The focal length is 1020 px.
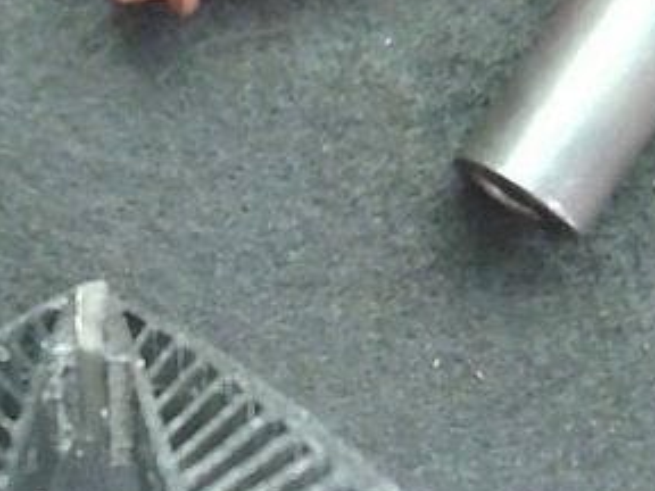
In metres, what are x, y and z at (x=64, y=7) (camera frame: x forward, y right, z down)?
(0.139, -0.037, -0.033)

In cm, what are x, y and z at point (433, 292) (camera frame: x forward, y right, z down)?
(14.1, 1.4, 0.6)

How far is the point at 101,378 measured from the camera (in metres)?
0.113

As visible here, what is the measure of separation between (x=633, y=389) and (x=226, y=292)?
5.5 cm

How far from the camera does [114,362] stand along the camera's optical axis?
0.111 metres

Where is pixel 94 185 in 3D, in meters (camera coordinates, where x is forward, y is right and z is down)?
(0.137, -0.032, -0.008)

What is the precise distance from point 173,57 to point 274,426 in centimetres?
6.1

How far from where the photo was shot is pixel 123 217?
138 millimetres

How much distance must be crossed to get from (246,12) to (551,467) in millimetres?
73

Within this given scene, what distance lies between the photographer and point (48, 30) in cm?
13.9

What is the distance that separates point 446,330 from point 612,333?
2.2cm

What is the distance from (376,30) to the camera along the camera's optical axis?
5.63 inches

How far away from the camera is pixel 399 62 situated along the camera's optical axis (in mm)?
143

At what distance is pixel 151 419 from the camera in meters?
0.102

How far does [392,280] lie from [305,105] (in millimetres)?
27

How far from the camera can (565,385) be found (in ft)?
0.463

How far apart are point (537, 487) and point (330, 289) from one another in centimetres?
3.7

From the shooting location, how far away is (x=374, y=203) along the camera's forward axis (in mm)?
141
